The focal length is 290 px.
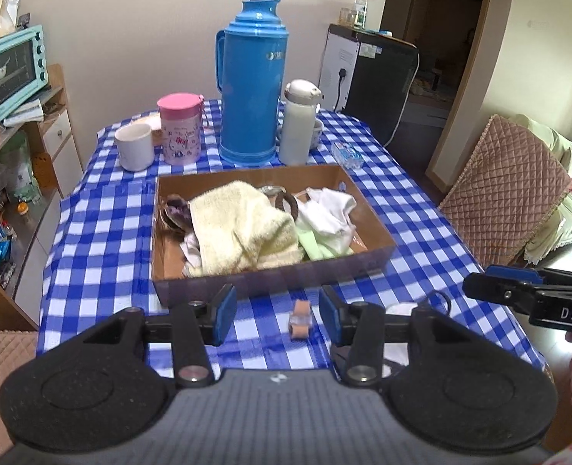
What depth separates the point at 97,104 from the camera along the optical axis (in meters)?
1.003

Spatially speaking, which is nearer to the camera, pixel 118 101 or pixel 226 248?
pixel 226 248

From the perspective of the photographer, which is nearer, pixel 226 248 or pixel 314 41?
pixel 226 248

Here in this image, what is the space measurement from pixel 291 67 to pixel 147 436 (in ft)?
4.494

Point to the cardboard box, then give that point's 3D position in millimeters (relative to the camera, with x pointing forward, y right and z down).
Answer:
(271,277), at (359, -18, 57)

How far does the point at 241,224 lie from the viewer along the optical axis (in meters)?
0.398

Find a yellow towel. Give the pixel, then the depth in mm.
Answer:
(244,223), 400 mm

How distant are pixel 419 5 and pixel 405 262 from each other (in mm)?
2751

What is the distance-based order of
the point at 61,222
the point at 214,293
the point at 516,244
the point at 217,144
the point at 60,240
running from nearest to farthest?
1. the point at 214,293
2. the point at 60,240
3. the point at 61,222
4. the point at 217,144
5. the point at 516,244

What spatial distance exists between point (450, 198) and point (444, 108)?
2.783 m

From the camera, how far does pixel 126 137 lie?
508 mm

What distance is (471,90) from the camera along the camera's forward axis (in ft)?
5.155

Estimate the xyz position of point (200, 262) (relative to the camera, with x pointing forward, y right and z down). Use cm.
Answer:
(38.6, -11.8, 4.2)

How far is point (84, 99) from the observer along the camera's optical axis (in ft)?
3.147

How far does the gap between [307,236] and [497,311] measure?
0.386m

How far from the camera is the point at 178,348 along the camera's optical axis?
71 millimetres

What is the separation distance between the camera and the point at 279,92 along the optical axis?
53.6cm

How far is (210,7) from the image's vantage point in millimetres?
863

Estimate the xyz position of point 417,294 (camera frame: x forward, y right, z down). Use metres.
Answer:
(0.420, 0.211, 0.101)
